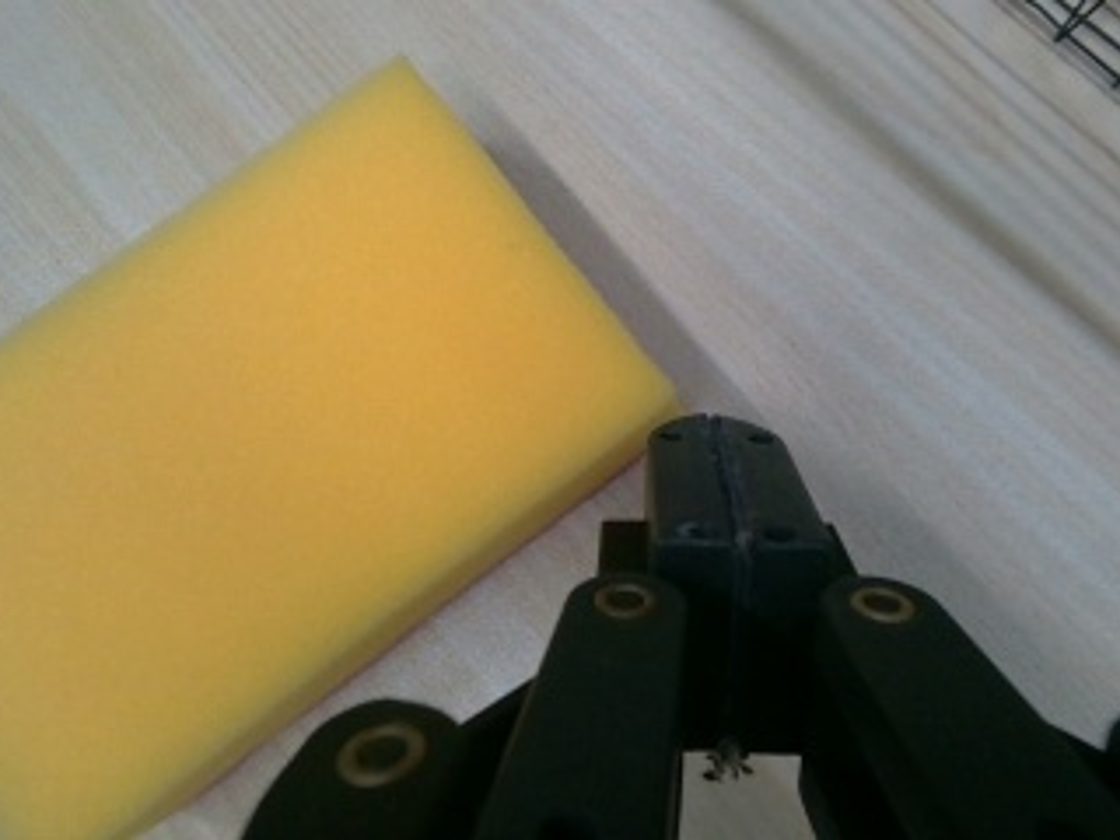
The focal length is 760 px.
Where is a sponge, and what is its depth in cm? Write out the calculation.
Location: (218, 474)
Edge pixels: (86, 283), (370, 656)
Span in pixels = sqrt((370 - 86)^2 + (656 - 283)^2) = 469 px
True span ≈ 7.1 cm
Depth = focal length * true span / span in pixels = 760 * 7.1 / 469 = 11.5 cm
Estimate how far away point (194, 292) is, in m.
0.11
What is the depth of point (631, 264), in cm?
13.8
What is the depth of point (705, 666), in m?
0.08
